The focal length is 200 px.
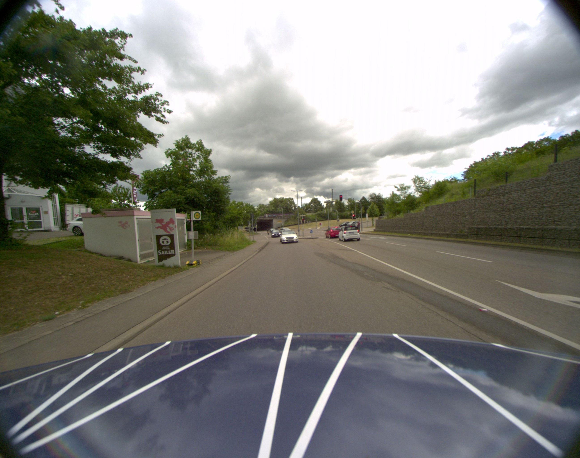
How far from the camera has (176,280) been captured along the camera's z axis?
7.26m

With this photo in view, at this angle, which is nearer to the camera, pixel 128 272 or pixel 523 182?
pixel 128 272

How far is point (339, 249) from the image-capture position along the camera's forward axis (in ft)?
48.4

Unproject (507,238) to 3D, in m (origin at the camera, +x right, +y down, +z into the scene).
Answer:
(11.81, 0.39, 11.12)

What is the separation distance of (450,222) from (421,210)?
8.49 meters

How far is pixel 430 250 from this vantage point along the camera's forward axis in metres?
11.8

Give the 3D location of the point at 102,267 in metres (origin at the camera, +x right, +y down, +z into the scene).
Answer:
(-6.28, 1.19, 6.77)

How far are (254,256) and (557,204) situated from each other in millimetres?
15198

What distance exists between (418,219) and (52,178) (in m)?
24.8

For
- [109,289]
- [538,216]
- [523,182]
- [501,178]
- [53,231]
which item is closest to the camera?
[109,289]

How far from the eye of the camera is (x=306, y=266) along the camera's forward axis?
9.02 metres

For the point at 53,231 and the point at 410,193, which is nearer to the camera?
the point at 53,231

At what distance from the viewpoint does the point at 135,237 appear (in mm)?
10017

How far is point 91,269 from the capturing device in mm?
6372

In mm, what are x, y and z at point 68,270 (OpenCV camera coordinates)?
(-6342, 1116, 5805)

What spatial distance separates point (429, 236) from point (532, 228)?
8301mm

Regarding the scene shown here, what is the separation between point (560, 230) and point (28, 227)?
1999 cm

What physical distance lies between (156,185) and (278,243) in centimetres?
1375

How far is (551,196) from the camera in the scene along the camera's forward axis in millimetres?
9420

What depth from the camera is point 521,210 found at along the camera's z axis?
10.7m

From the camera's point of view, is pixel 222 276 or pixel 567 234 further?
pixel 567 234

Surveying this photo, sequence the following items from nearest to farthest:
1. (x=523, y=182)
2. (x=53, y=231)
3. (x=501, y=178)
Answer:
1. (x=523, y=182)
2. (x=501, y=178)
3. (x=53, y=231)

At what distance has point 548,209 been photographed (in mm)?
9452
